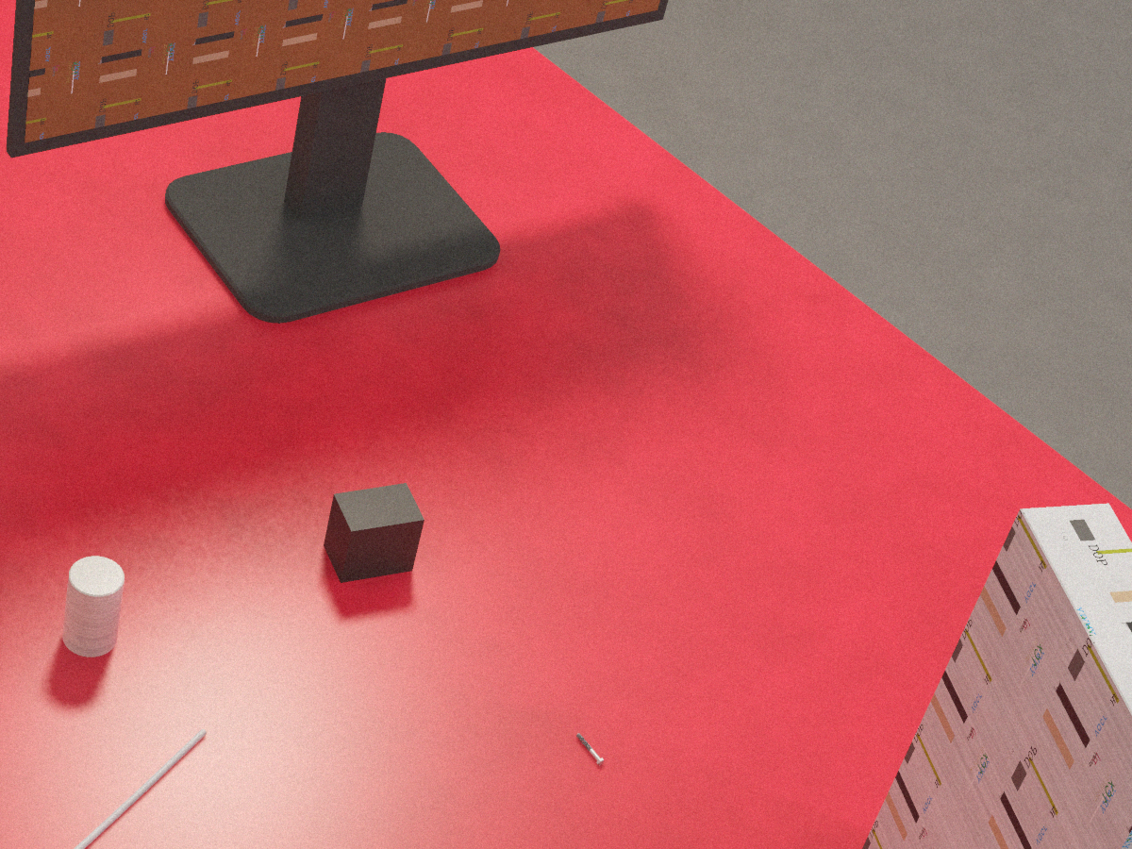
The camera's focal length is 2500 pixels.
Query: Estimate depth: the cylinder at (x=92, y=606). Measure in m.
Result: The camera sees the cylinder at (x=92, y=606) at a depth of 1.52 m.
Query: Give the depth of the block at (x=373, y=532) relative to the camera. Measure in m.
Result: The depth at the block at (x=373, y=532) is 1.62 m.
Query: How far is the monitor at (x=333, y=181) located from the cylinder at (x=92, y=606) in m?
Result: Taking depth into account, the monitor at (x=333, y=181) and the cylinder at (x=92, y=606) are 0.48 m apart.
Query: Let me know the depth of the surface at (x=713, y=118). Measure in m.
Result: The range from the camera to the surface at (x=713, y=118) is 3.57 m.
